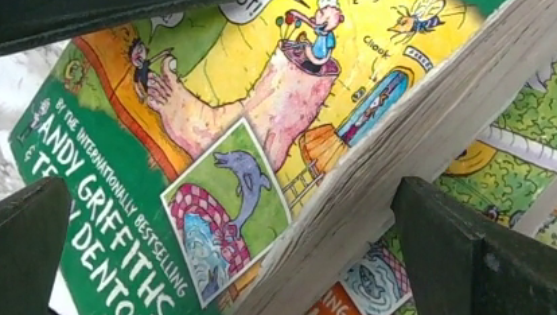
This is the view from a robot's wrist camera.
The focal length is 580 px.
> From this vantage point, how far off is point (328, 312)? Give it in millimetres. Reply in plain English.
The camera is separated from point (328, 312) by 161 mm.
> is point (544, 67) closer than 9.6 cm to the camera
no
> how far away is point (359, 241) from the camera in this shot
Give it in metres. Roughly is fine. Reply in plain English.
In this image, the depth of point (359, 241) is roughly 0.15 m.
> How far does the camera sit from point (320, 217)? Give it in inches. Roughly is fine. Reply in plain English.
Point (320, 217) sits 5 in from the camera.
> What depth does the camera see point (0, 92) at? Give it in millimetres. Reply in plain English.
The estimated depth of point (0, 92) from the camera is 490 mm.
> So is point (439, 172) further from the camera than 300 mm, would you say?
no
